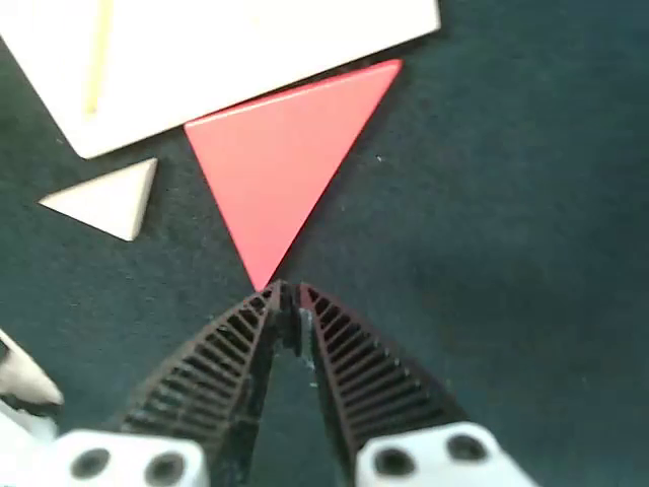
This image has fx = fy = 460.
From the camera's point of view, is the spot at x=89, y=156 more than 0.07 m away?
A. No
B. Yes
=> B.
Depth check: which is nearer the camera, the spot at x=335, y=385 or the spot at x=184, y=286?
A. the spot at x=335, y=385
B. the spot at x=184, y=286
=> A.
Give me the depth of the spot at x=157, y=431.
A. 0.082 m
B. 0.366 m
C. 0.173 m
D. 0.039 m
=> A.
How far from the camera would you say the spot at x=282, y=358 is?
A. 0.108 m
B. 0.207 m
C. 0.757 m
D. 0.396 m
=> B.
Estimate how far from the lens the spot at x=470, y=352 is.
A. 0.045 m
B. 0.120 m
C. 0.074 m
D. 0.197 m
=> D.
